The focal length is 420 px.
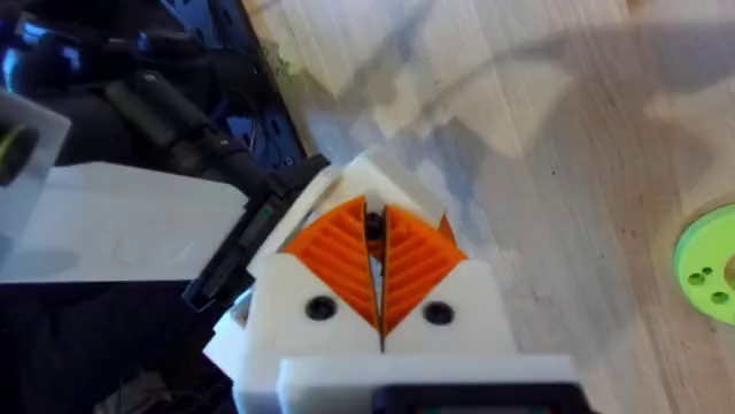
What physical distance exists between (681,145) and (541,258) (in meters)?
0.130

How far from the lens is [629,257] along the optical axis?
1.074 feet

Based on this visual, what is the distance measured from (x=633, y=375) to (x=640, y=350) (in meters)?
0.026

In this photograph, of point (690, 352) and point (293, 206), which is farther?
point (690, 352)

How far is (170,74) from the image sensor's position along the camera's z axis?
0.287 meters

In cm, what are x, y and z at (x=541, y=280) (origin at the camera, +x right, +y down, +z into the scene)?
(14.5, 6.8, 36.1)

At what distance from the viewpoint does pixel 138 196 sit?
181 millimetres

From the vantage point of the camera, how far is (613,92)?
0.978 feet

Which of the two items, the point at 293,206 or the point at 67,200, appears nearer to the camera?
the point at 67,200

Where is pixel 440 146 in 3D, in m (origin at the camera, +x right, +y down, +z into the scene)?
(0.058, -0.047, 0.361)

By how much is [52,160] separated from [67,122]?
0.053ft

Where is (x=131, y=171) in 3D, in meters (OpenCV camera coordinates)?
(-0.103, -0.013, 0.179)

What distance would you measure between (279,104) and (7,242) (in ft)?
0.919

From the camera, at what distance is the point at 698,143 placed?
0.287 meters

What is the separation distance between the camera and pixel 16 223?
15.2 centimetres

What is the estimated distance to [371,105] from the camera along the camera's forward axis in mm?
375

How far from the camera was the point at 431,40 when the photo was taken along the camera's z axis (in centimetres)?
33.7

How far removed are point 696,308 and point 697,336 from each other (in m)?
0.024

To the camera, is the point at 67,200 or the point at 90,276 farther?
the point at 90,276

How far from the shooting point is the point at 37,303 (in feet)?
3.288

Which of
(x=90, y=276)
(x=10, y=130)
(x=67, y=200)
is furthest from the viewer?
(x=90, y=276)

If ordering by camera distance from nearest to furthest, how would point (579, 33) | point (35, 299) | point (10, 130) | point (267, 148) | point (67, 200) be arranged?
1. point (10, 130)
2. point (67, 200)
3. point (579, 33)
4. point (267, 148)
5. point (35, 299)

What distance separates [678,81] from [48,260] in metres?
0.369
